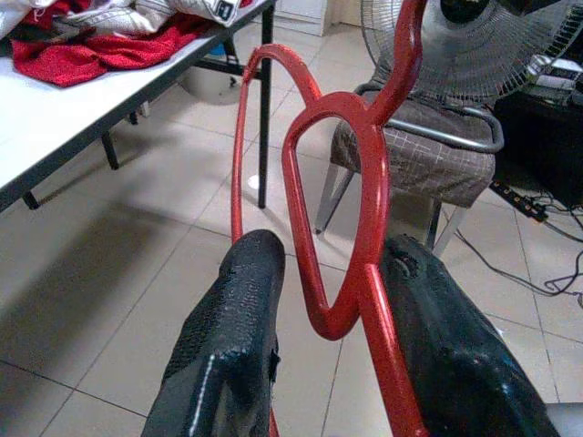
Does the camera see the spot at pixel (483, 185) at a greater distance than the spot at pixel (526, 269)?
No.
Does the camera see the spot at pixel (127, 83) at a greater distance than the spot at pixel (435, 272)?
Yes.
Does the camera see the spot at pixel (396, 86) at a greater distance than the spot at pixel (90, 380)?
No.
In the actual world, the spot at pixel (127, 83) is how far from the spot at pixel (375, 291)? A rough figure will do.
Roughly 39 cm.
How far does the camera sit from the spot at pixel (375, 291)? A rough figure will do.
Roughly 7 cm.
